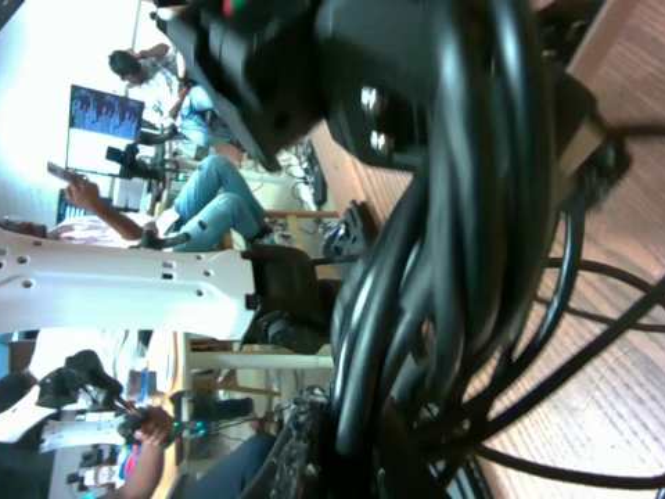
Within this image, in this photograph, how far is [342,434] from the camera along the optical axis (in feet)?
0.237

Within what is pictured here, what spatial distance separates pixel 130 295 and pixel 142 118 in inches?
109.57

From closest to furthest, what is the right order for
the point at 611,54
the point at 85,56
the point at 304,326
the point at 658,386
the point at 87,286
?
1. the point at 658,386
2. the point at 611,54
3. the point at 87,286
4. the point at 304,326
5. the point at 85,56

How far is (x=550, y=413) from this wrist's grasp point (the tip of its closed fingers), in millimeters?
267

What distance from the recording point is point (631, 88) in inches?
10.91

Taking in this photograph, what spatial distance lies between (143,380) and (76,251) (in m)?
1.589

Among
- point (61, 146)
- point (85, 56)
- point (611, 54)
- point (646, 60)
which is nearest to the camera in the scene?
point (646, 60)

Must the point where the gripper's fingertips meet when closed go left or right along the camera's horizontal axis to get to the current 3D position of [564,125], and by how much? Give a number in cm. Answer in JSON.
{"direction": "right", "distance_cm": 5.0}

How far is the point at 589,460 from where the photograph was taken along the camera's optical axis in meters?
0.275

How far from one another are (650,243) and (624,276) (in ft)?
0.083

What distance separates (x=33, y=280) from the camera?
12.69 inches

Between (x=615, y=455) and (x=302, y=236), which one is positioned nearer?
(x=615, y=455)

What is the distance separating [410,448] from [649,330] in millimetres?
255

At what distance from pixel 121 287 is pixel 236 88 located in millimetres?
275

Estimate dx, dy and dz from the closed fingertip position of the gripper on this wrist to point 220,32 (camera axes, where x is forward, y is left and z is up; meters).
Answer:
(0.020, 0.034, 0.089)

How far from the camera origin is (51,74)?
306.1 centimetres

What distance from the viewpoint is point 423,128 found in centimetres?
13.4

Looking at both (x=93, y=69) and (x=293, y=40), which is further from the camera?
(x=93, y=69)

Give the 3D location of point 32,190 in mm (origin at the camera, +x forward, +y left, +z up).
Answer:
(3097, 1991, 392)

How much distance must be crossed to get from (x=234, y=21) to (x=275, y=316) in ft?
0.983

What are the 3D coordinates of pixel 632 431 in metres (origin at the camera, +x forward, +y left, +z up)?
(0.254, -0.178, -0.108)

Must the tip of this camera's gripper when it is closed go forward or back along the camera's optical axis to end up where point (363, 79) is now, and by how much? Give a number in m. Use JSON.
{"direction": "forward", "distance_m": 0.022}

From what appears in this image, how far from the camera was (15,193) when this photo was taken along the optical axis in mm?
3086

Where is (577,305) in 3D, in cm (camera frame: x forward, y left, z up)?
(29.5, -16.6, -3.8)

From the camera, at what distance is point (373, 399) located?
0.240ft

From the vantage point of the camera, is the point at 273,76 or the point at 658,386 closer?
the point at 273,76

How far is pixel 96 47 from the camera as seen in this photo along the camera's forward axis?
3123mm
